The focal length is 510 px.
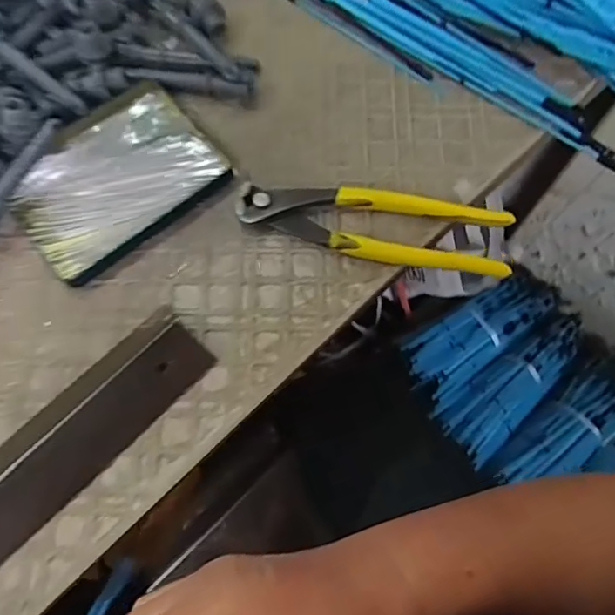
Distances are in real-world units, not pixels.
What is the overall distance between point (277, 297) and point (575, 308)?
866 millimetres

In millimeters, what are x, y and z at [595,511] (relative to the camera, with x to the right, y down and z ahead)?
(137, 98, 245)

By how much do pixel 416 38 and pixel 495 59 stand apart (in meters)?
0.056

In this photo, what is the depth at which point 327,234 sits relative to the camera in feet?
1.033

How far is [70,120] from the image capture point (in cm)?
33.3

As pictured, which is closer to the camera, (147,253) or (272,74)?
(147,253)

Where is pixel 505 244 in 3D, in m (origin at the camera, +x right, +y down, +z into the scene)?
(0.375, -0.120, 0.972)

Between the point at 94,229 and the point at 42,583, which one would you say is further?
the point at 94,229

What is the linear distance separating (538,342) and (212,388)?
81.1cm

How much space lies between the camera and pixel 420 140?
1.137 feet

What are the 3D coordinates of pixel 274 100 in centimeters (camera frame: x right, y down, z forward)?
(-2.3, -14.6, 36.2)

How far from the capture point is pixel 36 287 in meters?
0.310

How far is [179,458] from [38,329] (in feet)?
0.380

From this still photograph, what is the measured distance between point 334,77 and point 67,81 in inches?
7.11

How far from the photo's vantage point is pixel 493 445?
0.853 metres

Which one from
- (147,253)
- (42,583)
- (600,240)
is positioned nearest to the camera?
(42,583)

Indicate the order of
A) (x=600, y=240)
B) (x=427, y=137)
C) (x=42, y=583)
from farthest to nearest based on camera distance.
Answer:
(x=600, y=240)
(x=427, y=137)
(x=42, y=583)

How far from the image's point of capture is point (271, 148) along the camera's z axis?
343 mm

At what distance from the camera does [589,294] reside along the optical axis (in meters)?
0.950

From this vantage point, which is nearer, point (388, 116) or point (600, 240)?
point (388, 116)

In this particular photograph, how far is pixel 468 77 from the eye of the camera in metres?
0.354

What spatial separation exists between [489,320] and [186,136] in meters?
0.744

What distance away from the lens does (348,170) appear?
339mm
